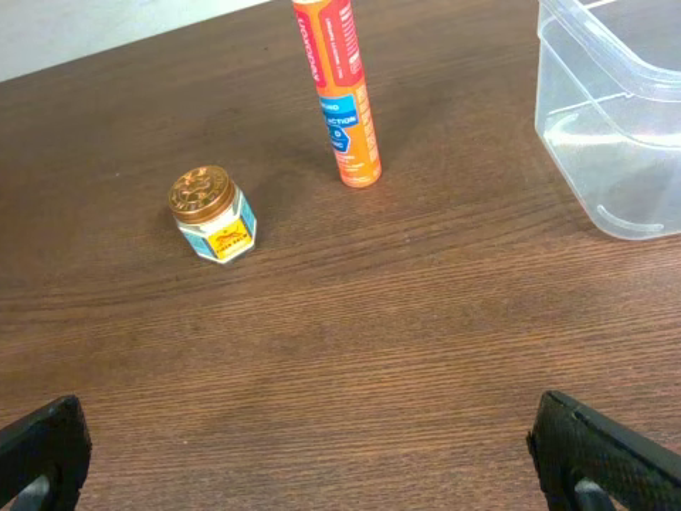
Q: how far in front of the tool tip is the jar, along the approach
(in mm) Format: JSON
A: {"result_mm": 176}
Q: lateral/vertical alignment correction for the container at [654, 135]
(in mm) Format: JSON Count right and down as positive.
A: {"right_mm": 135, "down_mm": -36}
Q: What is the depth gap between the gripper fingertips and the container, along the approach direction only? (in mm) Format: JSON
A: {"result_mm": 113}
Q: lateral offset of the jar from the end effector's fingertips. (in mm) Format: JSON Positive means right.
A: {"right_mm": -59}
